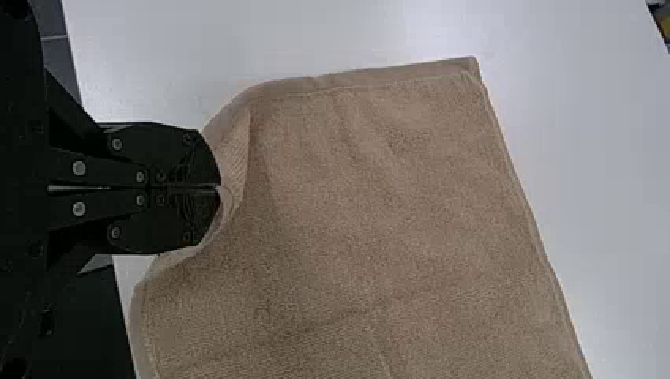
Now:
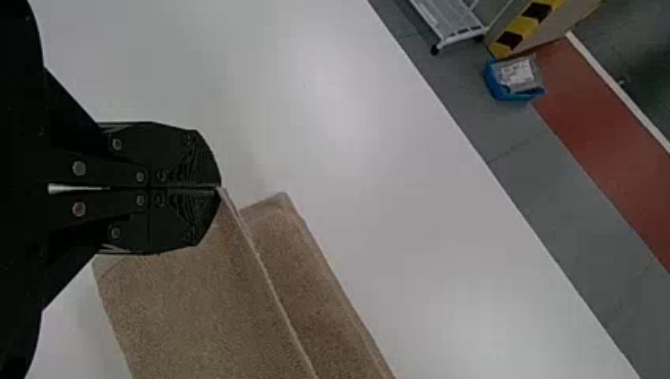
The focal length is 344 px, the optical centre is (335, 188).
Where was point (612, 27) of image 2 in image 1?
out of view
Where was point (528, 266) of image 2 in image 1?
out of view
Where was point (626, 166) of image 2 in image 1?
out of view
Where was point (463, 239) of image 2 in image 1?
out of view
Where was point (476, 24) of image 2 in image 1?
out of view
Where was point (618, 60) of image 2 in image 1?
out of view
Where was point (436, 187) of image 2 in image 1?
out of view
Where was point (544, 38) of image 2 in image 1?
out of view
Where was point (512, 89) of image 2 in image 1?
out of view
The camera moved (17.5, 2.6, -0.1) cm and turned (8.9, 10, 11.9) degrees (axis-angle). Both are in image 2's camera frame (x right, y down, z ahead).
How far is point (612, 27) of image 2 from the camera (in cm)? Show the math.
In image 1: out of view, so can't triangulate
Depth: about 268.7 cm
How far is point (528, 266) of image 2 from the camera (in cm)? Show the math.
In image 1: out of view, so can't triangulate
Depth: about 39.9 cm
